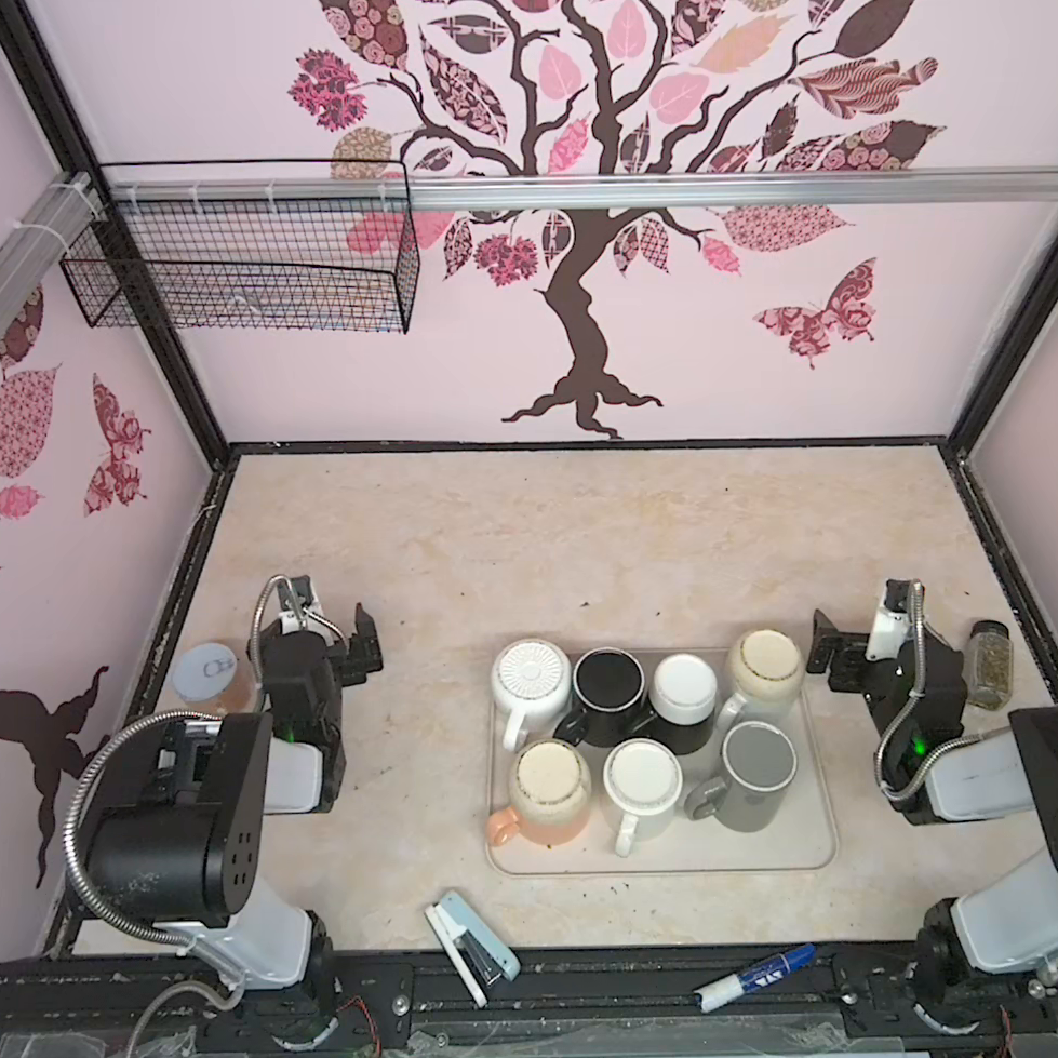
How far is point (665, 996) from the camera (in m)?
0.768
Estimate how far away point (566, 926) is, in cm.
79.9
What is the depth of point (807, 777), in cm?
89.2
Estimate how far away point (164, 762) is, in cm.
53.2
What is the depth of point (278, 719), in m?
0.737
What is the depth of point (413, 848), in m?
0.848
